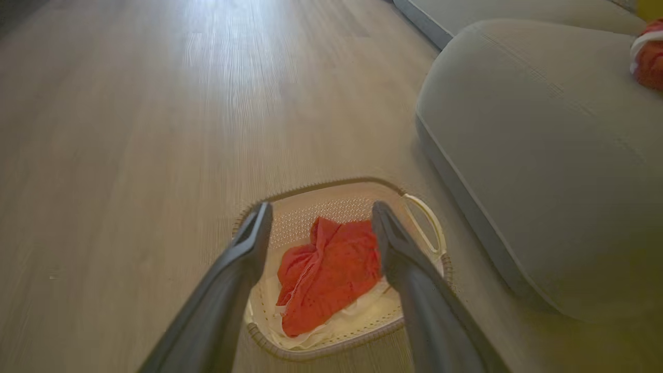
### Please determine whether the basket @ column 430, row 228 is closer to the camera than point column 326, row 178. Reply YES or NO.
YES

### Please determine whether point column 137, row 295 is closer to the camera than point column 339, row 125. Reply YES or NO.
YES

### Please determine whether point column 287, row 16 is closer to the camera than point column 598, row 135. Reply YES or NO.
NO

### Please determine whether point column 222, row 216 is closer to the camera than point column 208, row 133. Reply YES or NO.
YES

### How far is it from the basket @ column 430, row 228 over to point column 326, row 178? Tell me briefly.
Just about 11.8 inches.

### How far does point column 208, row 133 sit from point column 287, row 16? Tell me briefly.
I get 35.0 inches.

